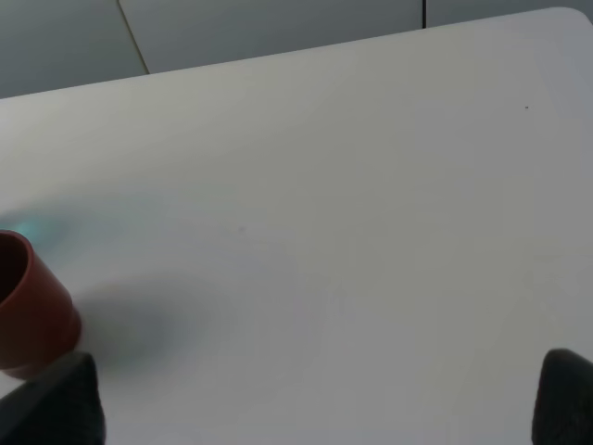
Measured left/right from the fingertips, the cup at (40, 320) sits 0.168 meters left.
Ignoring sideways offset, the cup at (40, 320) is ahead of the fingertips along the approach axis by 0.215 meters.
